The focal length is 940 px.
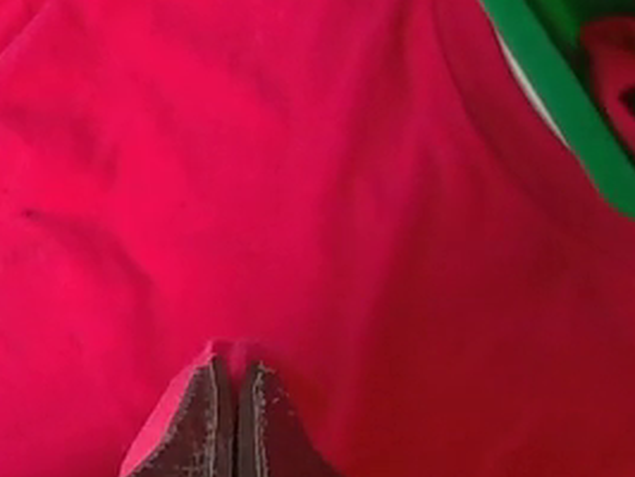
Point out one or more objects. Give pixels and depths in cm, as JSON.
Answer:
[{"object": "cloth", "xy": [256, 118], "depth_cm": 37.9}]

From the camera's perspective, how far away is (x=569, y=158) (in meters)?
0.328

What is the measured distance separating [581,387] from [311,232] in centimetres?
11.4

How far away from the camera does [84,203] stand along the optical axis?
41.5 cm

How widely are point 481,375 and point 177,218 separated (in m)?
0.142

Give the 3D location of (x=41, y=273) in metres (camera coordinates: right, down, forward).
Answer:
(-0.128, 0.016, 0.426)

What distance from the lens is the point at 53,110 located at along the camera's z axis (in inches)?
16.38

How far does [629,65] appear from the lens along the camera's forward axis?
0.868 ft

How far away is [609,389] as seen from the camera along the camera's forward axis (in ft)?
1.042

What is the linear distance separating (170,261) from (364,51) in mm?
119

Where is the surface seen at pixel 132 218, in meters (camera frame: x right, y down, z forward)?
(-0.081, -0.009, 0.405)

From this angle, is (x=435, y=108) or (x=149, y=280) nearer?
(x=435, y=108)

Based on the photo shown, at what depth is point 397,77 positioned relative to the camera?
0.353 m

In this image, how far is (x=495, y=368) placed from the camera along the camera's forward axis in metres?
0.337

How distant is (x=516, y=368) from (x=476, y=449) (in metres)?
0.032

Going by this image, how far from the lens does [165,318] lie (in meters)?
0.395

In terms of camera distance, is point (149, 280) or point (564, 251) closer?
point (564, 251)
